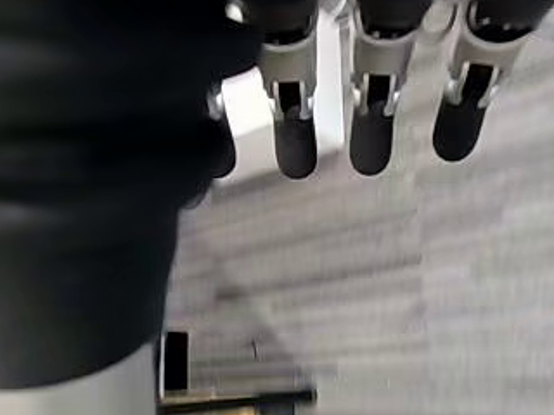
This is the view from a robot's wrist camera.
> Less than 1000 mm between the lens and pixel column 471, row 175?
yep
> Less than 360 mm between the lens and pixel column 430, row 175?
nope
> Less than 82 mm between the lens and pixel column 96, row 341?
yep
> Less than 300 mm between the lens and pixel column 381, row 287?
nope
